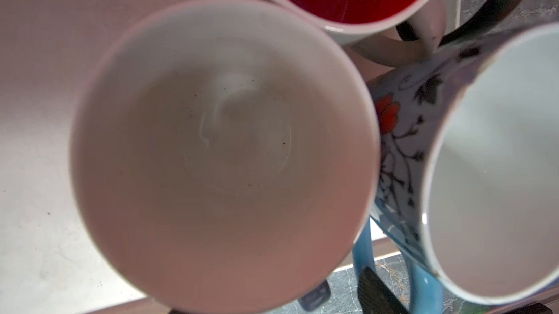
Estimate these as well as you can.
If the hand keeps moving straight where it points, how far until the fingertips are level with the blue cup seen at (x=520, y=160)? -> Projected onto the approach axis, the distance from the fingertips to the blue cup seen at (x=520, y=160) comes to 0.021 metres.
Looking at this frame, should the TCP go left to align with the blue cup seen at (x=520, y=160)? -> no
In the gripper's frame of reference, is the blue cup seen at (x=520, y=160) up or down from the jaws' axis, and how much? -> For the arm to point straight at the blue cup seen at (x=520, y=160), its up/down shift in gripper coordinates is 0.042 metres up.
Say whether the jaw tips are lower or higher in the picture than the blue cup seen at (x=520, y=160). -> In the picture, the jaw tips appear lower than the blue cup seen at (x=520, y=160).
